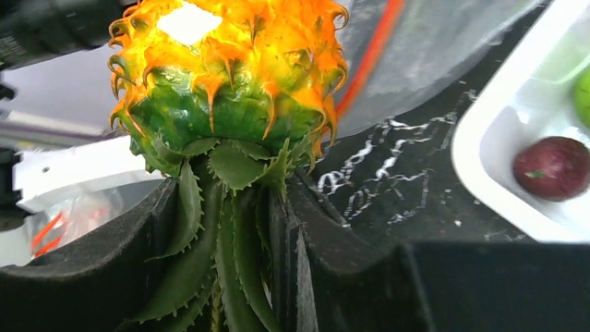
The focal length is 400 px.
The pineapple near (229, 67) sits 12 centimetres from the camera.
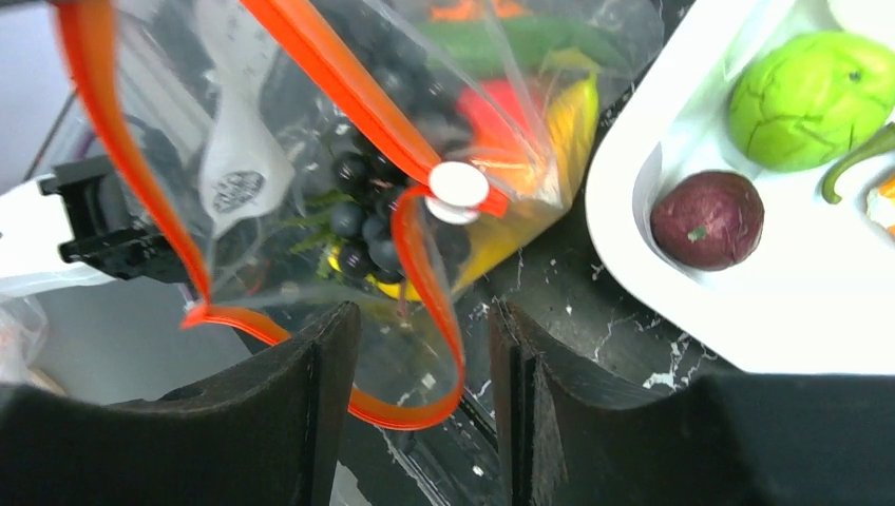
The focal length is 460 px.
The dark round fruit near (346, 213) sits 19 centimetres from the camera.
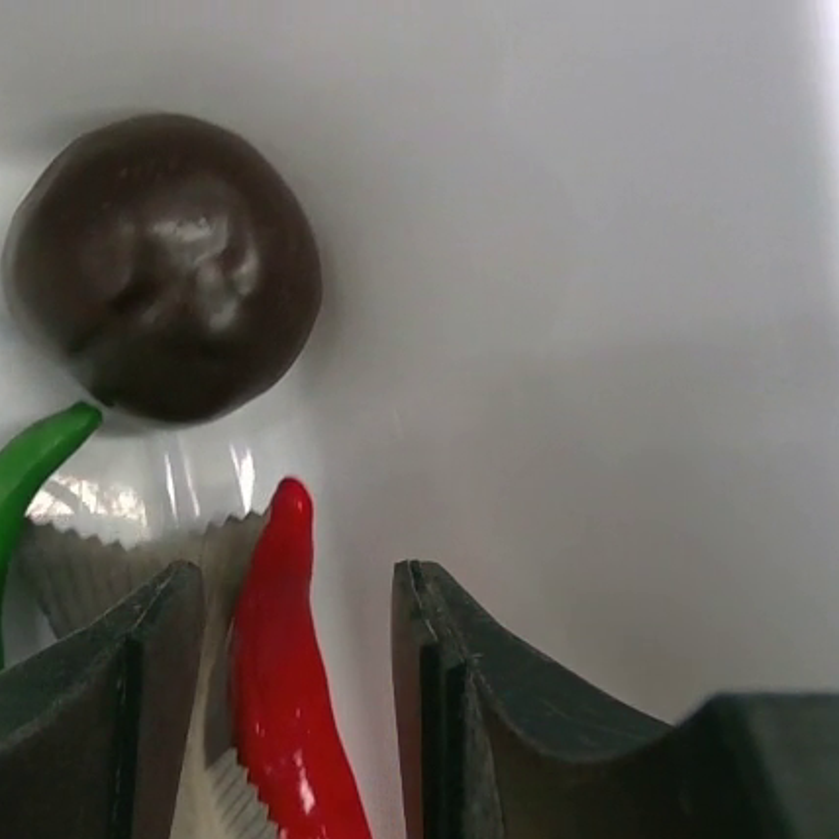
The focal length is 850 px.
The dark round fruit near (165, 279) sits 15 centimetres from the camera.
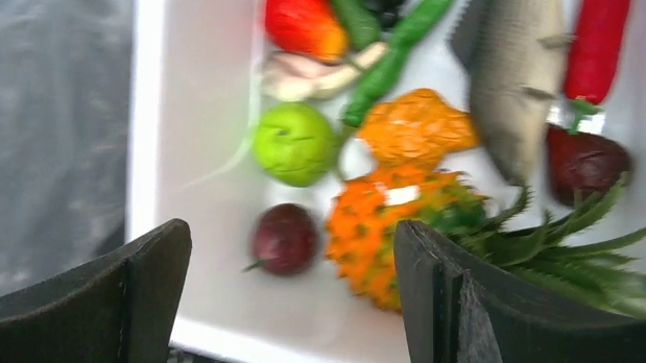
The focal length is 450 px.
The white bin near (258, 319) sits 28 centimetres from the camera.
